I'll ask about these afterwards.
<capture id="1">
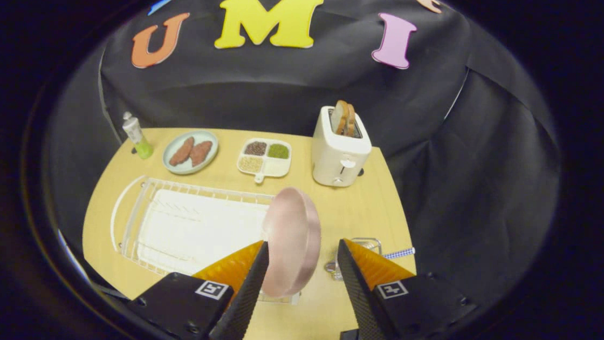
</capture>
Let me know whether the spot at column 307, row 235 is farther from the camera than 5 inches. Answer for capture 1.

Yes.

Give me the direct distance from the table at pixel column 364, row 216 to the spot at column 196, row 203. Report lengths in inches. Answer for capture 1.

It's about 17.9 inches.

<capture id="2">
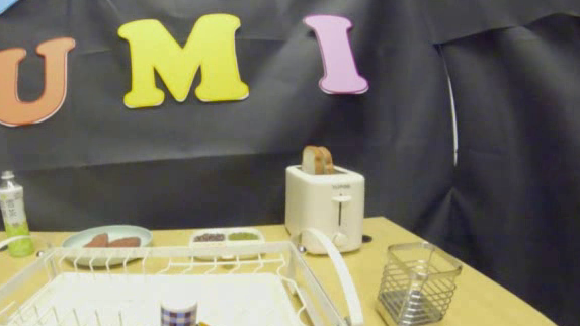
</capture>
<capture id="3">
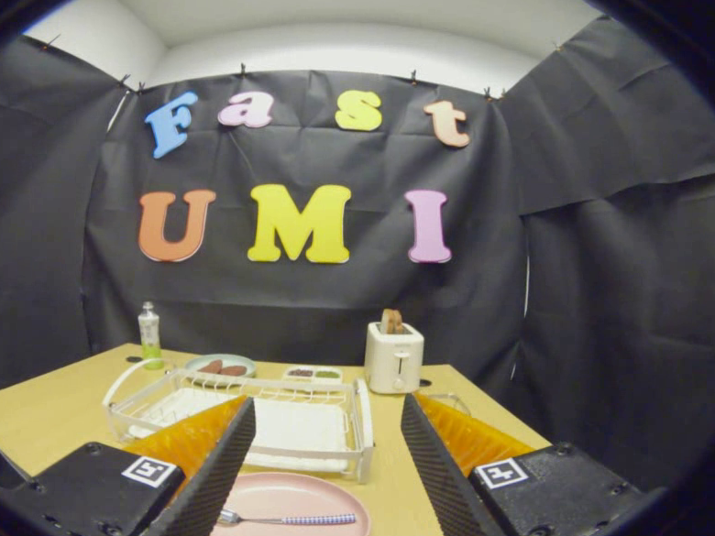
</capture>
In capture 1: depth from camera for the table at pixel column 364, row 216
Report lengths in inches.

The table at pixel column 364, row 216 sits about 17.4 inches away.

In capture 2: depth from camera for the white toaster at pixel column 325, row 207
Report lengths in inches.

It's 23.4 inches away.

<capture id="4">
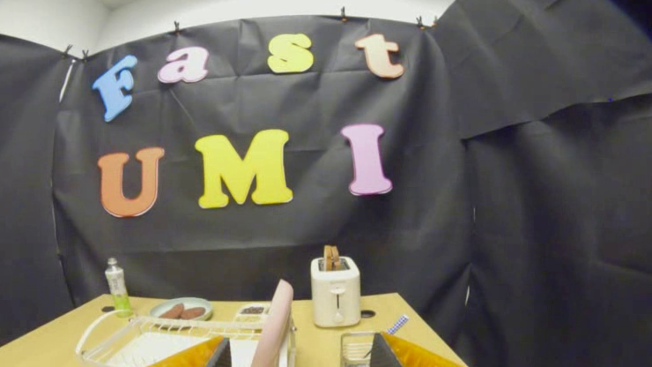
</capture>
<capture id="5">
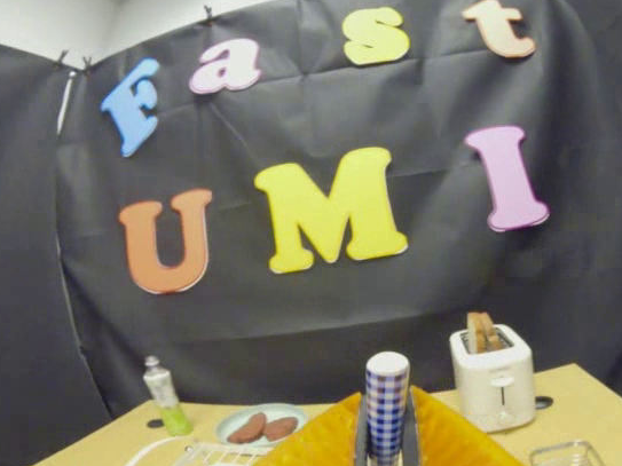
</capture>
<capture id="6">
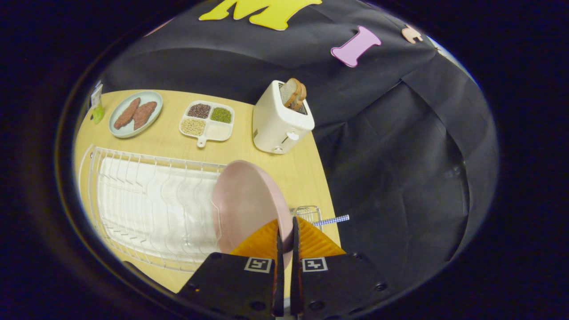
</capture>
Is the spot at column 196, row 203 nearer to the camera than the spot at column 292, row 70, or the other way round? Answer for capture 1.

The spot at column 196, row 203 is closer to the camera.

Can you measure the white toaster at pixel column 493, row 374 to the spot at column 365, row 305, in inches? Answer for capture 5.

I'd say 16.1 inches.

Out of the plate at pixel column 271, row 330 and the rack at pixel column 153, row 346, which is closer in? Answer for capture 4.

The closer one is the plate.

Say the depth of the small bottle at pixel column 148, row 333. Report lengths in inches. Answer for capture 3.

Roughly 24.0 inches.

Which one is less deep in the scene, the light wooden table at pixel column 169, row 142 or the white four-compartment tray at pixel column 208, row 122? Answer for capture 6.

The closer one is the light wooden table.

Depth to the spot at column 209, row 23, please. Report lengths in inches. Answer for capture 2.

33.7 inches or so.

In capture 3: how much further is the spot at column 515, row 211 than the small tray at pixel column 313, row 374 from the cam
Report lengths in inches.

By about 13.6 inches.

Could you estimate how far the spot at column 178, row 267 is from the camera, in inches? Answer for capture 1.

That's 9.8 inches.

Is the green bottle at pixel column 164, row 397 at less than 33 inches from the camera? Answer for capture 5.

Yes.

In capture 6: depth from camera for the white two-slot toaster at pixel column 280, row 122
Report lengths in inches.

It's roughly 13.5 inches from the lens.

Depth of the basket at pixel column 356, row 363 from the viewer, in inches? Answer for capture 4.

Roughly 14.0 inches.

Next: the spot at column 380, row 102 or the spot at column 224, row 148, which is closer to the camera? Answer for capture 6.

The spot at column 224, row 148 is nearer the lens.

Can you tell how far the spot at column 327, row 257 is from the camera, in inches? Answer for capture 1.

It's roughly 13.8 inches from the lens.

